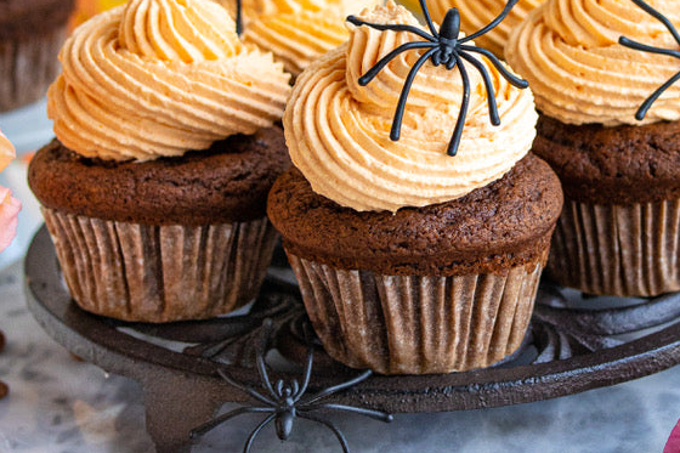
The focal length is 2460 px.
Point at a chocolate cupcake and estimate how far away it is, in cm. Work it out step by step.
Pixel: (415, 199)
Opposite edges: (394, 4), (431, 371)
Size in the image = √((431 − 394)² + (371 − 4)²) = 369 px
Real size ≈ 8.9 cm
Depth = focal length × real size ÷ size in the image = 2460 × 8.9 ÷ 369 = 59.3 cm
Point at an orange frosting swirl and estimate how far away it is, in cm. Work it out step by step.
Pixel: (426, 132)
Opposite edges: (285, 111), (532, 139)
Size in the image = √((532 − 285)² + (139 − 111)²) = 249 px
Real size ≈ 5.9 cm
Depth = focal length × real size ÷ size in the image = 2460 × 5.9 ÷ 249 = 58.3 cm
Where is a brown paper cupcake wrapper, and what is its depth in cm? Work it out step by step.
Pixel: (418, 316)
Opposite edges: (306, 310), (531, 320)
Size in the image = √((531 − 306)² + (320 − 310)²) = 225 px
Real size ≈ 5.5 cm
Depth = focal length × real size ÷ size in the image = 2460 × 5.5 ÷ 225 = 60.1 cm
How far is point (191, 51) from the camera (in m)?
0.63
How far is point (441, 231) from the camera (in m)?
0.59
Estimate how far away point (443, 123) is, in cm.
58.3
